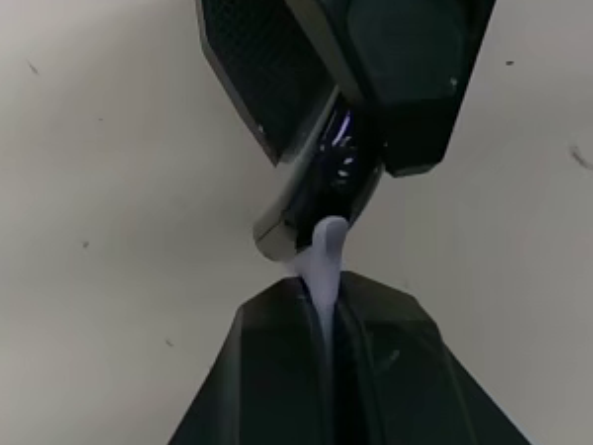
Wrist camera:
I'm wondering how far the point at (323, 267) is from the surface at (386, 74).

26 mm

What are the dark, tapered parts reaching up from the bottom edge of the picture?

Your gripper's jaws

Could you figure out which of the surface at (275, 430) and the surface at (68, 103) is farther away?

the surface at (68, 103)

depth from camera for the surface at (250, 22)

121 mm

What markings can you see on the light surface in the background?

It has a few small dark specks and marks scattered across it.

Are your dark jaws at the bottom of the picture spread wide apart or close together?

They are close together, with only a narrow gap between them.

Range to the point at (323, 267)?

93 mm

